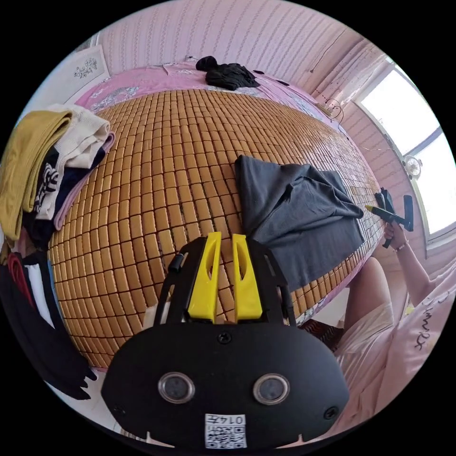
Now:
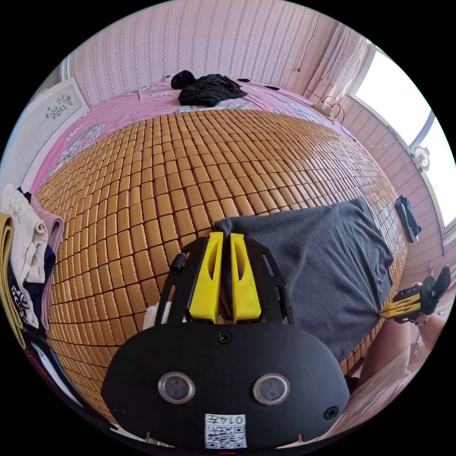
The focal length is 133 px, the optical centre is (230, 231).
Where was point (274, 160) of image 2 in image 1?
[273, 131]
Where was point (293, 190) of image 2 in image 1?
[283, 148]
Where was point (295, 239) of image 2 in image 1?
[281, 170]
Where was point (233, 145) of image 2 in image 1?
[247, 118]
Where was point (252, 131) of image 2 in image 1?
[260, 113]
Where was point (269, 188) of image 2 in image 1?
[267, 144]
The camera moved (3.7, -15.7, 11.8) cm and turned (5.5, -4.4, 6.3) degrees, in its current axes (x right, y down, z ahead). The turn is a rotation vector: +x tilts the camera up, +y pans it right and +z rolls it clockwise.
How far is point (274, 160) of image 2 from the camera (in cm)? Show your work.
Same point in image 1: (273, 131)
Lens distortion: too large to triangulate
Estimated depth: about 26.9 cm
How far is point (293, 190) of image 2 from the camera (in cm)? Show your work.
Same point in image 1: (283, 148)
Lens distortion: too large to triangulate
Estimated depth: about 24.3 cm
